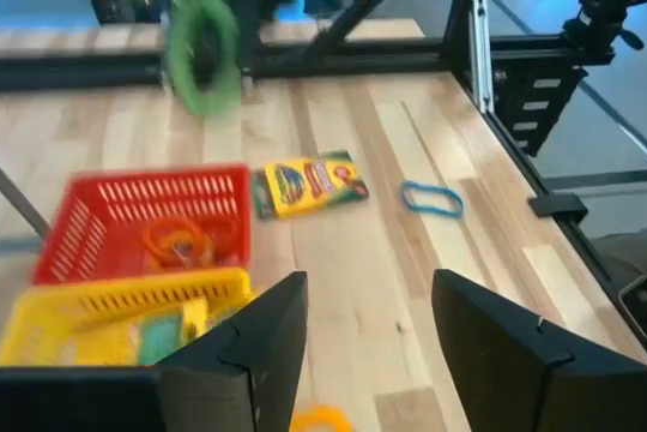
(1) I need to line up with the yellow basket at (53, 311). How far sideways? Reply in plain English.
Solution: Roughly 8.4 inches to the left for the yellow basket at (53, 311).
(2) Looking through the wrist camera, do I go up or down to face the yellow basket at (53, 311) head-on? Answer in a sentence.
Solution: Nudge it down.
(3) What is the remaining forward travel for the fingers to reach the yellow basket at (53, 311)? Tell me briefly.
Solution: Around 5.3 inches to go.
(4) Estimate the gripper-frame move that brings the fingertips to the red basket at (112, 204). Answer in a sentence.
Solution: Measured from the fingertips in gripper coordinates, the red basket at (112, 204) lies 8.8 inches to the left, 2.1 inches down and 9.6 inches forward.
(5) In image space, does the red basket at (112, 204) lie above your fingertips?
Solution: Yes.
